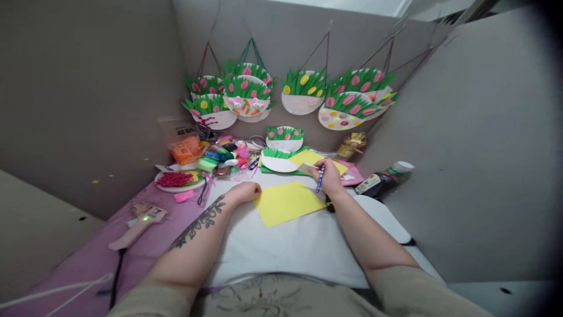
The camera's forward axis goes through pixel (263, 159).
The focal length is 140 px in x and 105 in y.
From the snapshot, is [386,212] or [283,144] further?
[283,144]

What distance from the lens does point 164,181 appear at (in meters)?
0.40

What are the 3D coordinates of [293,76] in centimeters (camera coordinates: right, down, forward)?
(9.1, -33.8, 42.6)

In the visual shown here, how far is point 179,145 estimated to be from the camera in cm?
49.3

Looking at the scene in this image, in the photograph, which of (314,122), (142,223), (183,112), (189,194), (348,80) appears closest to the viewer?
(142,223)

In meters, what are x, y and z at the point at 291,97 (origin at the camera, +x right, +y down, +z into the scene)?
(0.094, -0.278, 0.475)

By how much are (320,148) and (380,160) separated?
9.38 inches

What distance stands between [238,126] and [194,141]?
0.23 meters

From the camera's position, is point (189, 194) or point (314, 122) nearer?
point (189, 194)

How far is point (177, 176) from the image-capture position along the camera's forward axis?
41.4 centimetres

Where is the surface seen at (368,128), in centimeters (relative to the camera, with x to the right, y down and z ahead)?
(45.7, -17.7, 60.3)

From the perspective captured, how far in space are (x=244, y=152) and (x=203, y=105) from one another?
0.907 ft

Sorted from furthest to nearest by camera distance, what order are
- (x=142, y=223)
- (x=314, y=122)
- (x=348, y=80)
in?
(x=314, y=122) → (x=348, y=80) → (x=142, y=223)

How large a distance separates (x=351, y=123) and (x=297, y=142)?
226 mm

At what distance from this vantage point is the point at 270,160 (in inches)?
22.42

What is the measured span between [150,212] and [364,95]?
78.3 cm

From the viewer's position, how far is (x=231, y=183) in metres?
0.49

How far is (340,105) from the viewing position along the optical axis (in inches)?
19.59

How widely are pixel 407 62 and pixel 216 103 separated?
0.64 metres

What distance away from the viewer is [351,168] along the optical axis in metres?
0.64

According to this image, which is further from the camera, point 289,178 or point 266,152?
point 266,152

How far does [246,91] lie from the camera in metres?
0.50

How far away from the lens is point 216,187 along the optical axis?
1.516 ft
